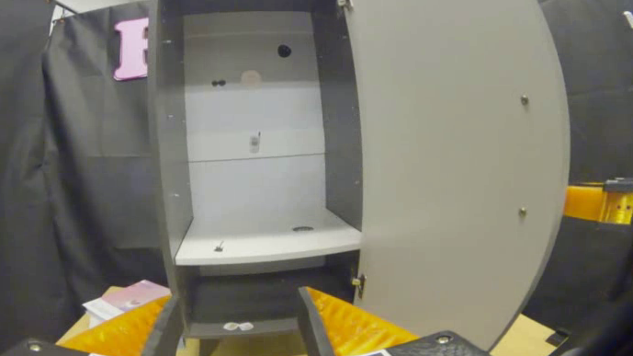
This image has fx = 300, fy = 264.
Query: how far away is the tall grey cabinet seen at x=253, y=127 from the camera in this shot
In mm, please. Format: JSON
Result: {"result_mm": 770}
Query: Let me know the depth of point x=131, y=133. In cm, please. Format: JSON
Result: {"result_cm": 96.6}
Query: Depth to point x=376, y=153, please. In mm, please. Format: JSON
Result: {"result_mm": 521}
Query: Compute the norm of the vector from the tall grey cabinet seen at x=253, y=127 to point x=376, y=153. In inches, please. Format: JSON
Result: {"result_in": 15.3}
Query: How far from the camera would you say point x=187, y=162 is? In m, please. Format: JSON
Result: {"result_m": 0.728}
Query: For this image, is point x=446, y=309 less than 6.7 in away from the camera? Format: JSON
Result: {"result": false}
